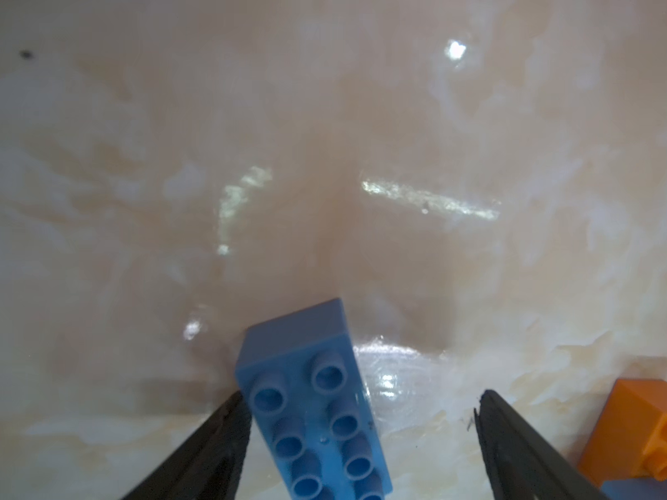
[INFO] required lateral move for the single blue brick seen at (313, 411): Left.
